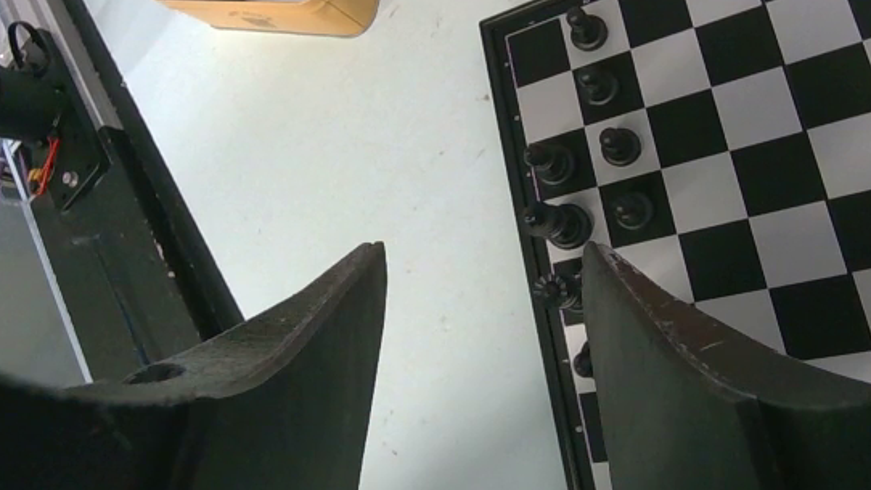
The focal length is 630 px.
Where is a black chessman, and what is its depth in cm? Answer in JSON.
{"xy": [553, 164], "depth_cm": 33.8}
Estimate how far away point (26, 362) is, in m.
0.566
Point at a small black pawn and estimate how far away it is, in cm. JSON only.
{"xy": [588, 32], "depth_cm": 35.0}
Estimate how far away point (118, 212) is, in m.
0.543
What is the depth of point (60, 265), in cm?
56.5
